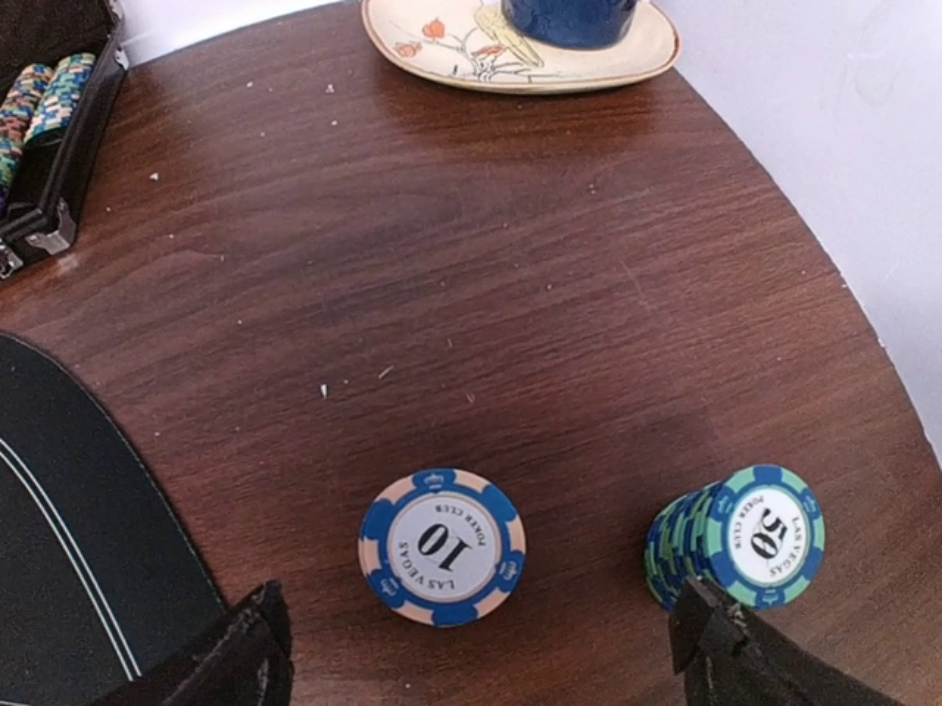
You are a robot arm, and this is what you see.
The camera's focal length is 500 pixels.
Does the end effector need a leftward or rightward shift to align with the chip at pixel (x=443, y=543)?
left
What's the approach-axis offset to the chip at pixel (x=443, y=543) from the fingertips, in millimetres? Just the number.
24
